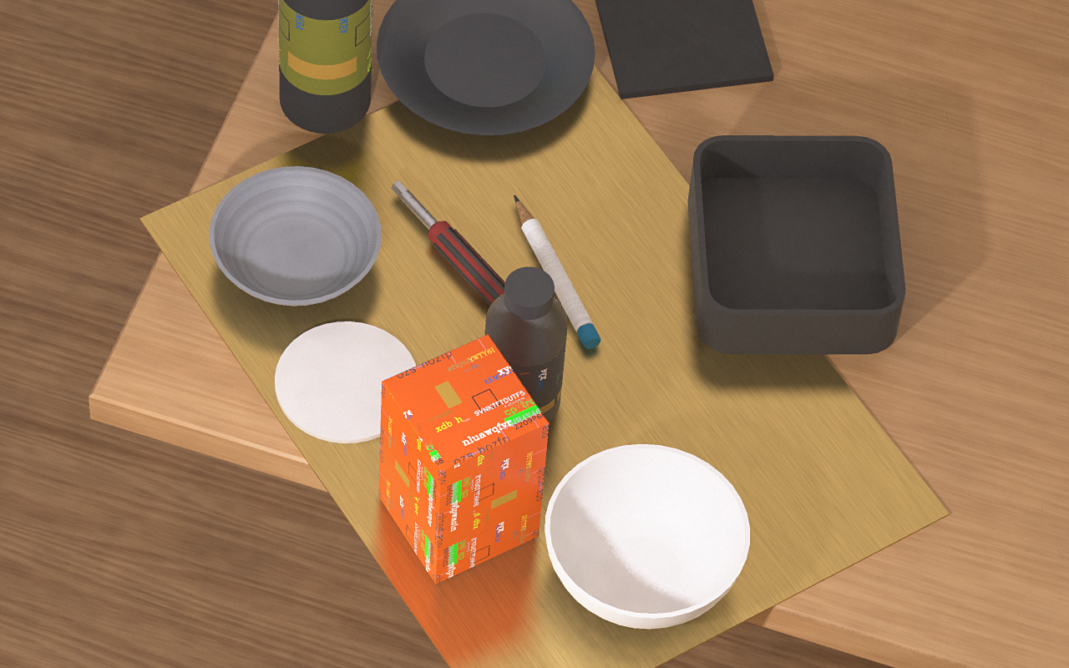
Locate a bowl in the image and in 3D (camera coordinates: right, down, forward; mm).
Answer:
(646, 535), at (68, 123, 2356)

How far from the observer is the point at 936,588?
2.351 meters

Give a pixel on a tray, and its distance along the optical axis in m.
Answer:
[795, 245], 2.490 m

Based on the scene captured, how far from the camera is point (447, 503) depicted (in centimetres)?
226.4

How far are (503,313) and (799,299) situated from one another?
0.760ft

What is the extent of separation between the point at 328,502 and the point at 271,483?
0.160ft

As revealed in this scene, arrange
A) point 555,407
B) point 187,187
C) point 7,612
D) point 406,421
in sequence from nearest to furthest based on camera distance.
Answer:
1. point 406,421
2. point 555,407
3. point 7,612
4. point 187,187

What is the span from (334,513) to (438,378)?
837 millimetres

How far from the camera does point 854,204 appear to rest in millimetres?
2512

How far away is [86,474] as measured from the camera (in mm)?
3100

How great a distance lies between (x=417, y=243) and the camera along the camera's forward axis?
8.138ft

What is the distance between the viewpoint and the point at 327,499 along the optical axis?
3097mm

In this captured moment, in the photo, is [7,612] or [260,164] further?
[7,612]

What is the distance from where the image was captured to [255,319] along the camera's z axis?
2.440 meters

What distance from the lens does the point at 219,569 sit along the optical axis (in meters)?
3.055

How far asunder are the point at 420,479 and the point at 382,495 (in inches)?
3.46

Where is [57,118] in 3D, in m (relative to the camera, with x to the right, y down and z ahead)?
(-0.408, -0.184, 3.307)

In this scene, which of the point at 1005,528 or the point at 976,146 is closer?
the point at 1005,528

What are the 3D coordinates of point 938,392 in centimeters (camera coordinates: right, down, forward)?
(25.4, 3.6, 243.5)
